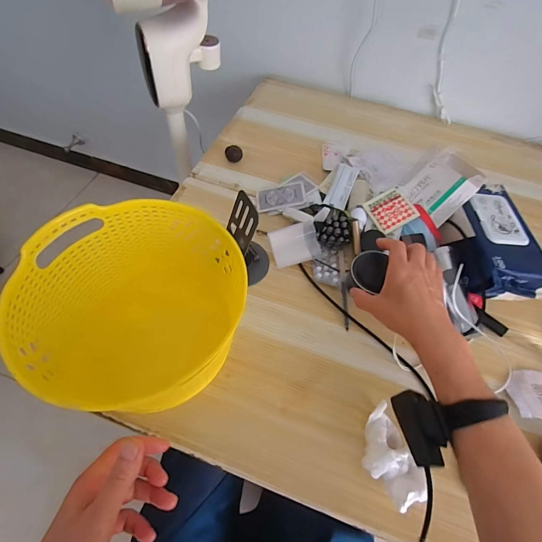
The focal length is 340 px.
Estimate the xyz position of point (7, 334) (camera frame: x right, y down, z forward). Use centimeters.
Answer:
(-24.7, 6.0, 31.5)

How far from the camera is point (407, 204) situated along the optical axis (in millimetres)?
523

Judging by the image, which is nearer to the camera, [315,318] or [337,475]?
[337,475]

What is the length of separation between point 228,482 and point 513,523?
1.014 feet

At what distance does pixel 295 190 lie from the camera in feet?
1.90

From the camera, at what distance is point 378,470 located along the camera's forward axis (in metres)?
0.35

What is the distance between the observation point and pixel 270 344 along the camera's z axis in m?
0.45

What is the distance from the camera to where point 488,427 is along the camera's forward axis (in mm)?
288

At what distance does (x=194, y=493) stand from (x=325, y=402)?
0.20 m

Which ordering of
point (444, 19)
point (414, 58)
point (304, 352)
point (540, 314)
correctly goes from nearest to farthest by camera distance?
1. point (304, 352)
2. point (540, 314)
3. point (444, 19)
4. point (414, 58)

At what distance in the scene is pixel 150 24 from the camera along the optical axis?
0.54m

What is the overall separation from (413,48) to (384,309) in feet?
1.95

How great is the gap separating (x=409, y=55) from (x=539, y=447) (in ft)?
2.34

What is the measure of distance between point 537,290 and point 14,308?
25.15 inches

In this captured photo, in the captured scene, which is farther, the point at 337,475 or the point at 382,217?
the point at 382,217

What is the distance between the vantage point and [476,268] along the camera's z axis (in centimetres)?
46.5

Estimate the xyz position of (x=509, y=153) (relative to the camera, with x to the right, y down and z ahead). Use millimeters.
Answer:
(504, -249, 711)

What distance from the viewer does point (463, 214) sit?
1.622 feet

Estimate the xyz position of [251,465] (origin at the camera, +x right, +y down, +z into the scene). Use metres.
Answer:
(-0.022, 0.220, 0.380)

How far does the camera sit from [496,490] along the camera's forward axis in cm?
26.1

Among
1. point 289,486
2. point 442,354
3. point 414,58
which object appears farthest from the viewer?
point 414,58

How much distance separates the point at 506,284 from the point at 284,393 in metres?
0.33

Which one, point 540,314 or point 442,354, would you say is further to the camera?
point 540,314
